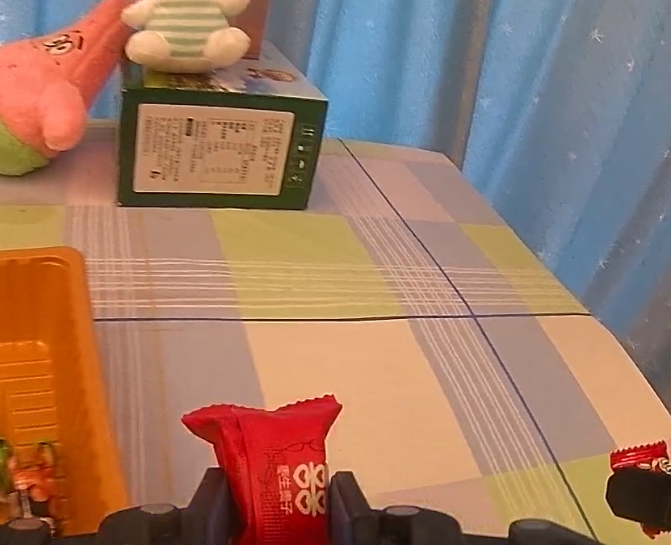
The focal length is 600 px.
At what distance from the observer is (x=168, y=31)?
524 millimetres

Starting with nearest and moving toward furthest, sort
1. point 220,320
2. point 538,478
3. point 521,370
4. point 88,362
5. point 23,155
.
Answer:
point 88,362, point 538,478, point 220,320, point 521,370, point 23,155

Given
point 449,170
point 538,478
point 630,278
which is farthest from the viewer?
point 630,278

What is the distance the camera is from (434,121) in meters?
0.917

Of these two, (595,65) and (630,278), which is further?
(630,278)

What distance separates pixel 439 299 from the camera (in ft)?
1.866

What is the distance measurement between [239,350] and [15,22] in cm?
71.2

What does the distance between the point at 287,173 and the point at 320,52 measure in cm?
35.4

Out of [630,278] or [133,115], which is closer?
[133,115]

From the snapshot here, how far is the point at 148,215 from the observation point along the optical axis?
571 mm

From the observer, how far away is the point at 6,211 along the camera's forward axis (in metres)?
0.524

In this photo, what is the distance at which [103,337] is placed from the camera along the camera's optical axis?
426 millimetres

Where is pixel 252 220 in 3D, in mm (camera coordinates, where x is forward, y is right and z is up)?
(610, -84, 54)

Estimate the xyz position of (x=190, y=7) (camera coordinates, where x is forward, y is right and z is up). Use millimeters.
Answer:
(526, -132, 256)

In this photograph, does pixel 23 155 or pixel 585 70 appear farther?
pixel 585 70

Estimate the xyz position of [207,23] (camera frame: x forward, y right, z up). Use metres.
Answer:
(0.535, -0.117, 0.240)

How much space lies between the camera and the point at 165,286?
19.25 inches

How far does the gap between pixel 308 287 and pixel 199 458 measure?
213 millimetres

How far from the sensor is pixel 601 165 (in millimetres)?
943

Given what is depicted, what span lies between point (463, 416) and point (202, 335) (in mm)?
211

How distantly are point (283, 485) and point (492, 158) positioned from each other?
0.948 meters

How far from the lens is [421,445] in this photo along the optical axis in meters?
0.414

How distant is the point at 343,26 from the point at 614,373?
0.641 meters
